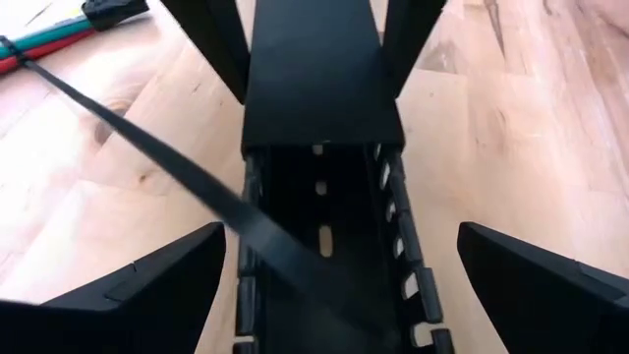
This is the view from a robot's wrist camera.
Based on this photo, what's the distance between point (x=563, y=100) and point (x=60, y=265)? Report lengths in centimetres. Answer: My estimate is 25.7 cm.
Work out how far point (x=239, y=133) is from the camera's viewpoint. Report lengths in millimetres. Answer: 161 mm or so.
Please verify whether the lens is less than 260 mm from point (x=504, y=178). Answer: Yes.
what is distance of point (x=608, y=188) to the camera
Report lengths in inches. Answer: Approximately 5.7 in.
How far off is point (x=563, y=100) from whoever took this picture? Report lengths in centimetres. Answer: Point (x=563, y=100) sits about 17.5 cm away.
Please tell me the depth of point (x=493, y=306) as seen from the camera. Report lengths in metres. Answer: I'd say 0.087 m.
